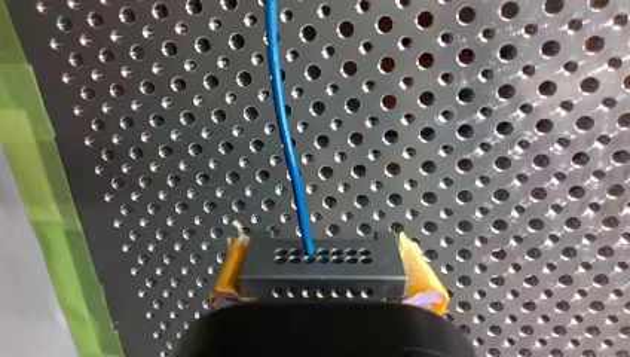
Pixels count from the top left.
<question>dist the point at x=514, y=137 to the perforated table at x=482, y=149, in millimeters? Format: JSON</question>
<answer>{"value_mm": 18}</answer>
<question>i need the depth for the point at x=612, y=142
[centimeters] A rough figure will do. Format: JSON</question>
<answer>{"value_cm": 24}</answer>
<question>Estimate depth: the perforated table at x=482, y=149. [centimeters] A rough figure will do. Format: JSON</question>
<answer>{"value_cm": 25}</answer>
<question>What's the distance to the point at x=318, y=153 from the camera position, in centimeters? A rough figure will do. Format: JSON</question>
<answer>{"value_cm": 27}</answer>
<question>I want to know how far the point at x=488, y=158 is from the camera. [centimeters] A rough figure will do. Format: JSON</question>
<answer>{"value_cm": 25}</answer>
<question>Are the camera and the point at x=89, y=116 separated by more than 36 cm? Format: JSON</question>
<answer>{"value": false}</answer>
